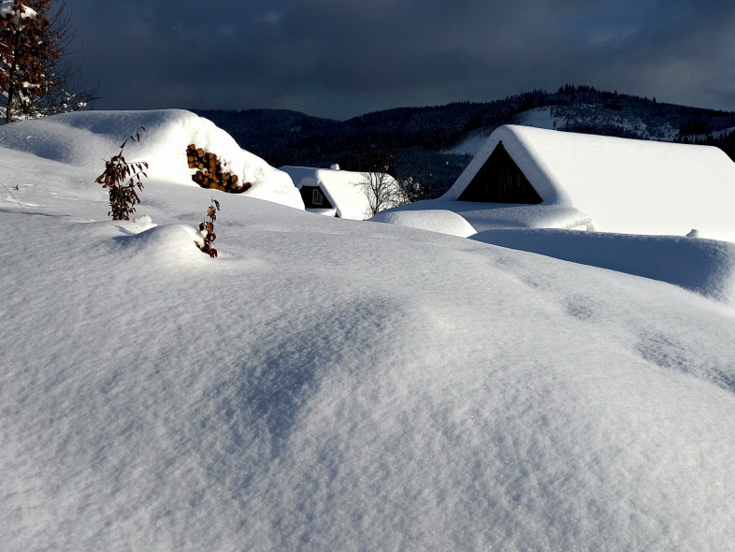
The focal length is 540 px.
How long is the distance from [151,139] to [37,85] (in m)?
6.74

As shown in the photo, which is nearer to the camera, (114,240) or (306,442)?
(306,442)

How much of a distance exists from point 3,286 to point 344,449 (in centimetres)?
219

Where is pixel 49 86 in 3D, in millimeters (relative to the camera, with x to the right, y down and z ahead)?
(-7584, -4529, 13285)

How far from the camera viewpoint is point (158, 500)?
197 cm

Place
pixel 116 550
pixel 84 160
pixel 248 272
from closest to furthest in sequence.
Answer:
1. pixel 116 550
2. pixel 248 272
3. pixel 84 160

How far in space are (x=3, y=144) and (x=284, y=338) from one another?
25.6 feet

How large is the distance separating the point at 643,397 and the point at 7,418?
2.73m

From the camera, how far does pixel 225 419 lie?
226 centimetres

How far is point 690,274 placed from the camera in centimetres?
539

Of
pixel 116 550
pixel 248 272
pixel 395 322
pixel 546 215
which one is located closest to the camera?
pixel 116 550

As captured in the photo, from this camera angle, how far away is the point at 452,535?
5.91ft

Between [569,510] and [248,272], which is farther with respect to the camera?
[248,272]

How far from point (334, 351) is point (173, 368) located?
0.73 metres

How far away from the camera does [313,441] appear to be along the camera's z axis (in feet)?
6.95

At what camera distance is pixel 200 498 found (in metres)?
1.97

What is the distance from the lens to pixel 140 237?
3.59 m

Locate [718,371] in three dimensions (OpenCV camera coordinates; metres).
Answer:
(1.98, 0.54, 2.99)

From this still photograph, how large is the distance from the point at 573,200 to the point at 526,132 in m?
2.87

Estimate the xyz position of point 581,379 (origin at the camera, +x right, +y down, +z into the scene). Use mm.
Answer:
(995, 480, 2499)

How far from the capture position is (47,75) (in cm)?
1460

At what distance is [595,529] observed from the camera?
1.80 m

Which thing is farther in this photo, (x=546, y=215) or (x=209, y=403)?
(x=546, y=215)
